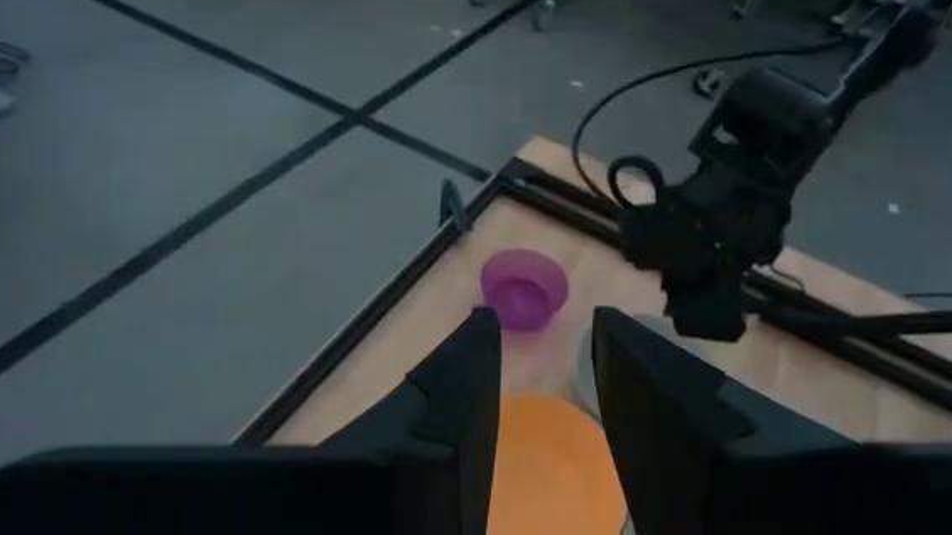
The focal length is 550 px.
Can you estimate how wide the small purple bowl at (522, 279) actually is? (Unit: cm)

11.8 centimeters.

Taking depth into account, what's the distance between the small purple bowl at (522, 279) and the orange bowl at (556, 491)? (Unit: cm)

30.1 centimeters.

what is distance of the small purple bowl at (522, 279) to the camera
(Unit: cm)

78.6 centimeters.

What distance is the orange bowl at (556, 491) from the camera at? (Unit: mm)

567 millimeters.

